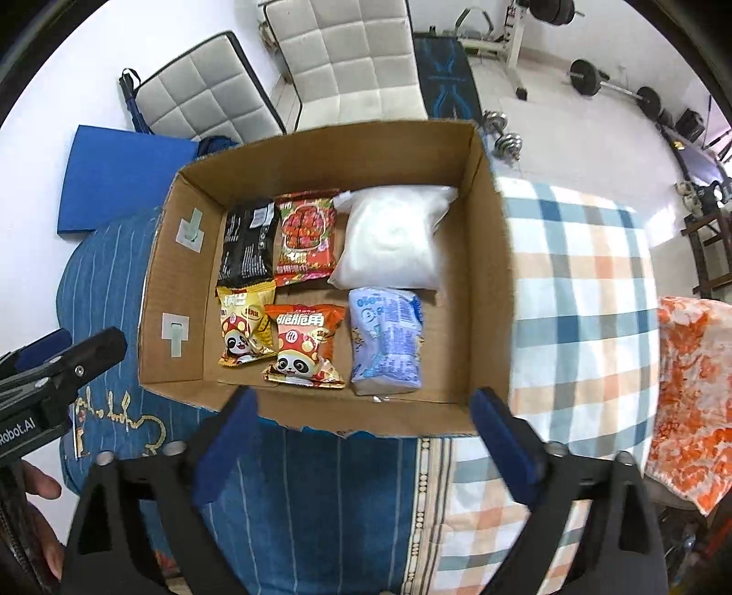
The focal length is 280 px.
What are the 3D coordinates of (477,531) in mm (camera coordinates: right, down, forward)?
(135, 268, 243)

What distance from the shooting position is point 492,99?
1116 millimetres

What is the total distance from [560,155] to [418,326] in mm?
1451

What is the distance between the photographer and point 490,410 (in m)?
0.091

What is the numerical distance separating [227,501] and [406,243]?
40.3 cm

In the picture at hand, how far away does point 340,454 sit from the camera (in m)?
0.282

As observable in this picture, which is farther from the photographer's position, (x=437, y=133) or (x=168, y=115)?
(x=168, y=115)

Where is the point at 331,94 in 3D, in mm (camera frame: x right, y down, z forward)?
(-119, -727, 735)

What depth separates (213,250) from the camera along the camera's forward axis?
13.19 inches

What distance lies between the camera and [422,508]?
0.259 metres

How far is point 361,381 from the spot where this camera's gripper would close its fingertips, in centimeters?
12.2

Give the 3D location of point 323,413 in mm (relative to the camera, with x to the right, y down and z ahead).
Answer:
(-36, 86, 220)

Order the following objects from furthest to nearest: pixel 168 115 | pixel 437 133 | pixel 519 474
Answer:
pixel 168 115 > pixel 437 133 > pixel 519 474

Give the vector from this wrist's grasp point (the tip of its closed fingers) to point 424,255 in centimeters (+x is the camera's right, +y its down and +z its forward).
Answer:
(4.9, -8.5, 11.0)

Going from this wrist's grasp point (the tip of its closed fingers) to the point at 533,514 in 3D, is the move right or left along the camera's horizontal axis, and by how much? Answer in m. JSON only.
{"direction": "right", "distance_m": 0.038}

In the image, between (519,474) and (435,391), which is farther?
(435,391)

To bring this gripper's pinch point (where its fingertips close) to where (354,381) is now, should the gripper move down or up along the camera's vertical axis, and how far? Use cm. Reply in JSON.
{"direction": "down", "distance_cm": 2.8}

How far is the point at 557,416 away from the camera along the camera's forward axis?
25.0 centimetres

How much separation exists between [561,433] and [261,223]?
43.9cm

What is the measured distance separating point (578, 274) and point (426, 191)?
21.2 centimetres

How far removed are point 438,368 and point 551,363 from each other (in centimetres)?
13.3

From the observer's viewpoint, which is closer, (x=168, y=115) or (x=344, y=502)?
(x=344, y=502)

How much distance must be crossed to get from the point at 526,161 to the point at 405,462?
4.440ft

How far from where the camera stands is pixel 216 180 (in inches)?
10.97

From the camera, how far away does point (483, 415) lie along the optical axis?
0.318 feet

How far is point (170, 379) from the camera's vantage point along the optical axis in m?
0.256

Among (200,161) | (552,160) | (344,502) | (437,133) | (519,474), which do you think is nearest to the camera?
(519,474)
